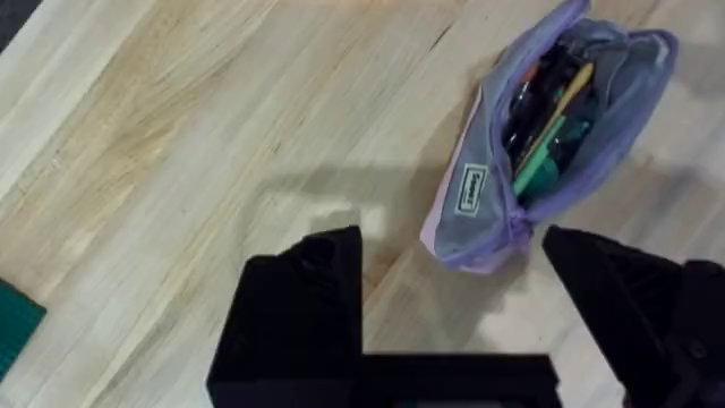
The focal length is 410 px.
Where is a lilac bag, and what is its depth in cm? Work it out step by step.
Position in the image: (479, 224)
Opposite edges: (459, 267), (613, 24)
Size in the image = sqrt((613 - 459)^2 + (267 - 24)^2) = 288 px
Real size ≈ 21.9 cm
Distance from the camera = focal length * real size / size in the image = 410 * 21.9 / 288 = 31.2 cm
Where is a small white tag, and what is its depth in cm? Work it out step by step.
Position in the image: (474, 170)
Opposite edges: (466, 215), (477, 164)
Size in the image = sqrt((477 - 466)^2 + (215 - 164)^2) = 52 px
Real size ≈ 3.9 cm
Distance from the camera = focal length * real size / size in the image = 410 * 3.9 / 52 = 30.8 cm
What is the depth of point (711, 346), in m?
0.134
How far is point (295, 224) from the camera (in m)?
0.369
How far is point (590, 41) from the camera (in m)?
0.330
